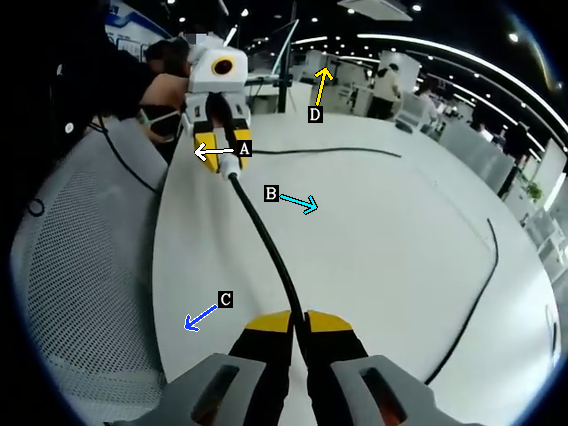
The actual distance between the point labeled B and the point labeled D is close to 599.2 cm.
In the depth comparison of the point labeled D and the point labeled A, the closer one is the point labeled A.
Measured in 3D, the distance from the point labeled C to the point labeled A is 18.2 cm.
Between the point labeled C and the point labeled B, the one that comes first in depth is the point labeled C.
